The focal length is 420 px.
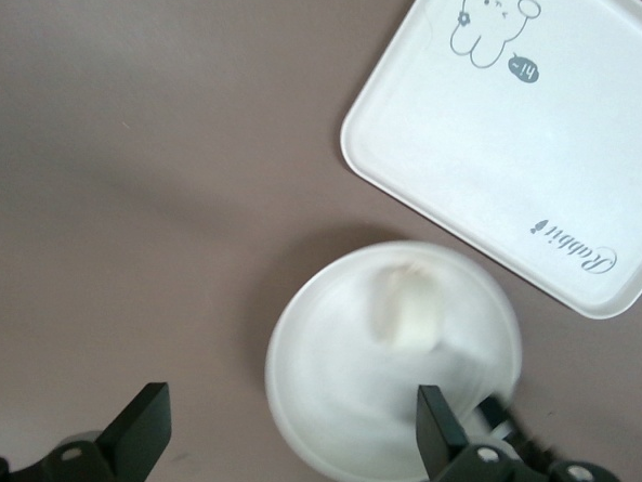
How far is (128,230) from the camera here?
1.161ft

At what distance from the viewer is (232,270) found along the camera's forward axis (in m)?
0.36

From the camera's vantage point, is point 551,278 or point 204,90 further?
point 551,278

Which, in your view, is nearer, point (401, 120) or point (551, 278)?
point (401, 120)

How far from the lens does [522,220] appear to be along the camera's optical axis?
1.187ft

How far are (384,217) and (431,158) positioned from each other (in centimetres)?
6.1

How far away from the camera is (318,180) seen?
1.154ft

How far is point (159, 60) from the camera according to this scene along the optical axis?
1.071 feet

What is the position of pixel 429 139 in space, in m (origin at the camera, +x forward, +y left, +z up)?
(0.343, -0.088, 0.083)

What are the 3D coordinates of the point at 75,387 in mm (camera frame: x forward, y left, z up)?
(383, 229, -136)

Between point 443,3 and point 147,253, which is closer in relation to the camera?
point 443,3

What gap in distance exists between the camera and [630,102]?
1.135ft

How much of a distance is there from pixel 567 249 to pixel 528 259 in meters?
0.04

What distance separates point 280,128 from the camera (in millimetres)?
341

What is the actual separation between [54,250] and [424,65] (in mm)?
343

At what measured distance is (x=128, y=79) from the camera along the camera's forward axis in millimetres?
329

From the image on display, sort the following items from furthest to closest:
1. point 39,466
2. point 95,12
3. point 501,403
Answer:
point 501,403 → point 95,12 → point 39,466

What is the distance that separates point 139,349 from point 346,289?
197 mm

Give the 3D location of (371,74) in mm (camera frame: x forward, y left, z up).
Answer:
(335, -40, 132)

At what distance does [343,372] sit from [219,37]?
299mm

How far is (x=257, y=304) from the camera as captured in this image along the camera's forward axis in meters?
0.37

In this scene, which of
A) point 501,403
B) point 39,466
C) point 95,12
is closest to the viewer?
point 39,466

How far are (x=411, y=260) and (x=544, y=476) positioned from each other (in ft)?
0.83
